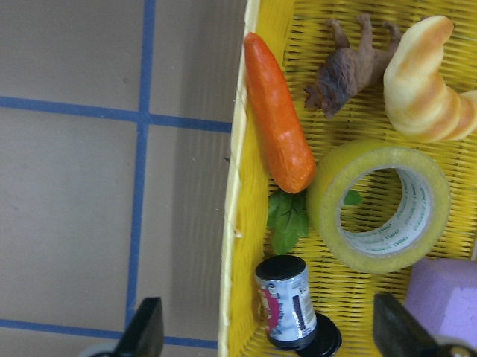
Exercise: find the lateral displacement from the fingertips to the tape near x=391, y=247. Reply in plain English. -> 12.0 centimeters to the right to line up with the tape.
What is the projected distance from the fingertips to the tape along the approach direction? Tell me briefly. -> 14.1 centimeters or so.
